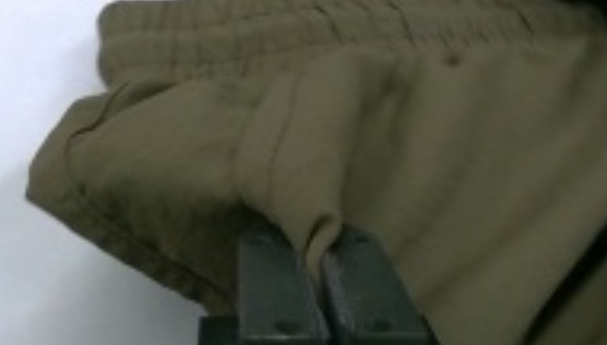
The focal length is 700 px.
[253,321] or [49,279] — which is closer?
[253,321]

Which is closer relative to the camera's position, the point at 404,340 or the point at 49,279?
the point at 404,340

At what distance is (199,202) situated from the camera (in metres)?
0.128

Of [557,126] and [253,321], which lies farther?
[557,126]

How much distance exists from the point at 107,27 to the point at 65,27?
2.0 centimetres

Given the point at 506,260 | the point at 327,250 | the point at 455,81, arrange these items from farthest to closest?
the point at 455,81 → the point at 506,260 → the point at 327,250

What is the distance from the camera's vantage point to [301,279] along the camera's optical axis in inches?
3.65

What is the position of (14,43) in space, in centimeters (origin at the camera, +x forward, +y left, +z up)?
(22.2, 9.4, 4.2)

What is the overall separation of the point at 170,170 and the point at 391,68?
0.086m

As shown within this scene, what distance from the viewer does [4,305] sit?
17.4 centimetres

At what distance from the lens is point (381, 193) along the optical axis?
0.172 metres

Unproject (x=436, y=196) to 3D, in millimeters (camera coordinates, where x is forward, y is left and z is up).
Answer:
(178, -33, -6)

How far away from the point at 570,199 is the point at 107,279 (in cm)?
12.5

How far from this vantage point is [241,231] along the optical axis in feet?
0.427

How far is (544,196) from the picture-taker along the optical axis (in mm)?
190

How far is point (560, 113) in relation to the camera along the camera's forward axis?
21.0 centimetres

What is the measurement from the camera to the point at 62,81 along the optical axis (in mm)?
215

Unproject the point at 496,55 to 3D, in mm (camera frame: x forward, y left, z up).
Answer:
(219, -58, 35)

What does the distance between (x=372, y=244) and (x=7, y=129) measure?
5.59 inches

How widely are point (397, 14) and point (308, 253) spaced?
5.66 inches

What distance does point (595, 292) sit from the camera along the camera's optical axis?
0.185 m

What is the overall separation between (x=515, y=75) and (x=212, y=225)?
0.398 feet

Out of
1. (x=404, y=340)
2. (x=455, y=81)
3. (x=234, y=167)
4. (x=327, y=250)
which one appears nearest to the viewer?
(x=404, y=340)
